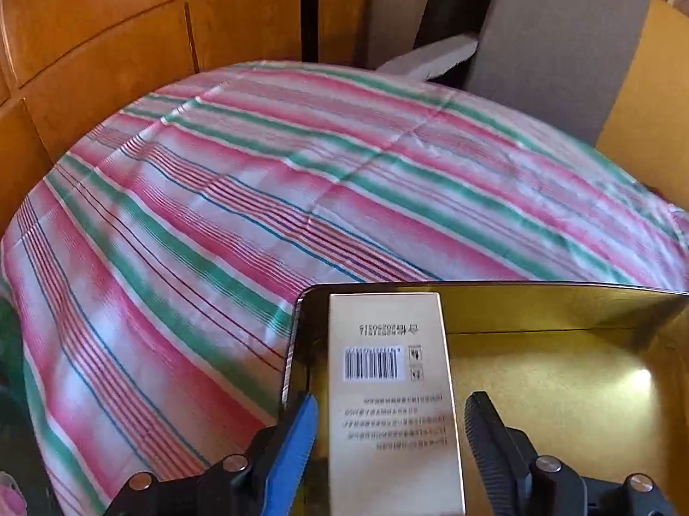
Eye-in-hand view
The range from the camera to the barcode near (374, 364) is 0.13 m.
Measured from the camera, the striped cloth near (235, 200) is 0.25 m away.
